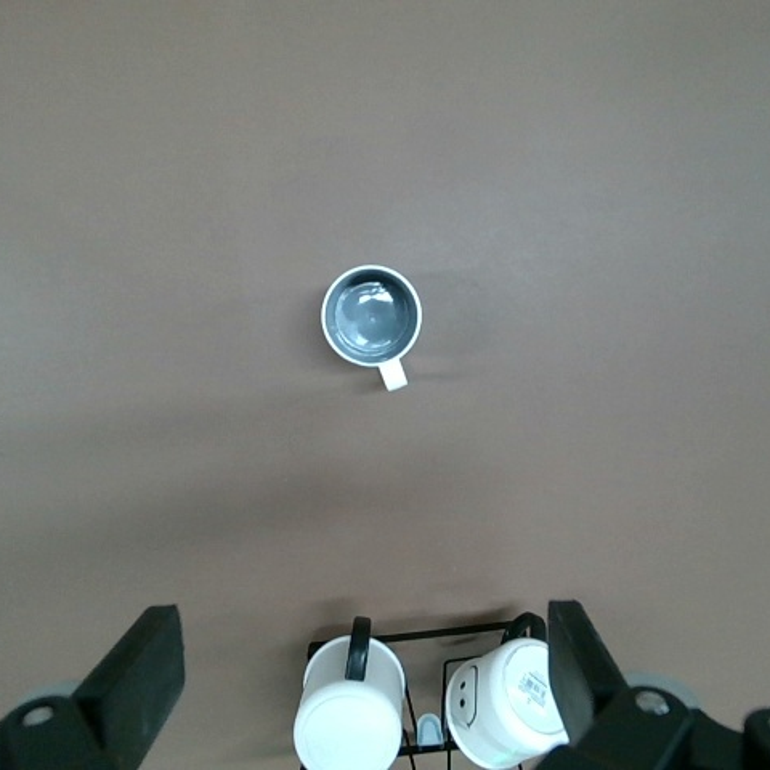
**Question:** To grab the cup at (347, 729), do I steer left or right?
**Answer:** left

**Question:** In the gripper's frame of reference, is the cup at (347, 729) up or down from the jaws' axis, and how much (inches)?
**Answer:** down 10.0 inches

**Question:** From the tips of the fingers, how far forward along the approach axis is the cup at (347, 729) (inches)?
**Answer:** 12.2 inches

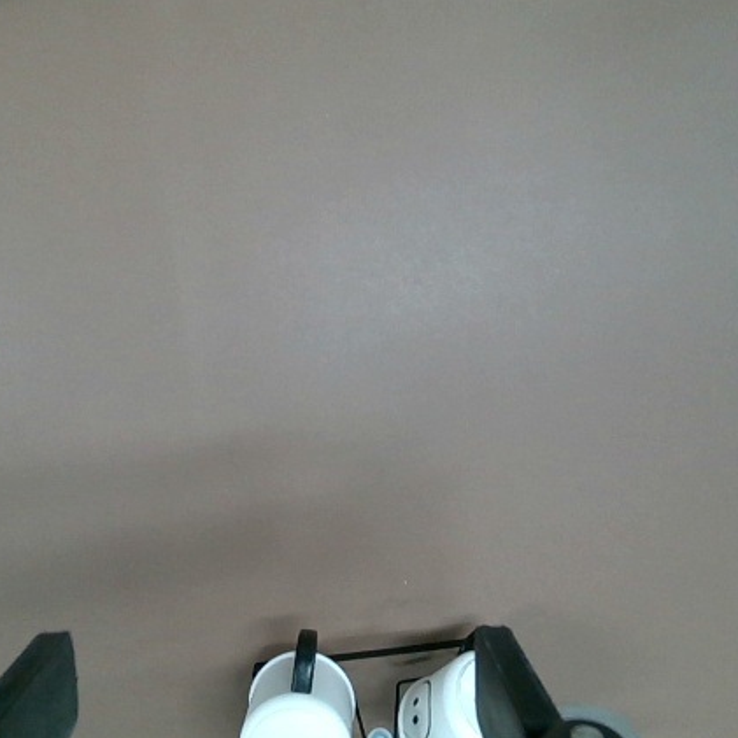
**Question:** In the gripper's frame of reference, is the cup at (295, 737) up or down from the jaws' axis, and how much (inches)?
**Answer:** down 9.8 inches

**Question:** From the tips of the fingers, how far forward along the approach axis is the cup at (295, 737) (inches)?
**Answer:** 13.2 inches

